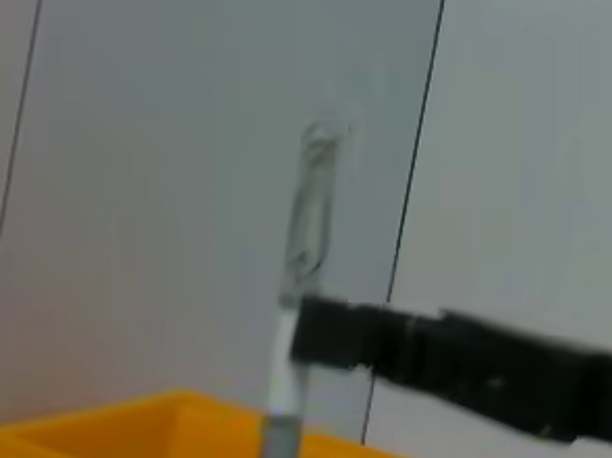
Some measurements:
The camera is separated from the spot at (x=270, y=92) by 703 mm.
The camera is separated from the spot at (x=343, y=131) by 791 mm.
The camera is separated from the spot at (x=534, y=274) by 868 mm.
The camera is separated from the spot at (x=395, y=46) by 833 mm.
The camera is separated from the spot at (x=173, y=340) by 670 mm.
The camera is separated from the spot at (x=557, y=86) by 856 mm.
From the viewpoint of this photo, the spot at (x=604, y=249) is 848 mm away.
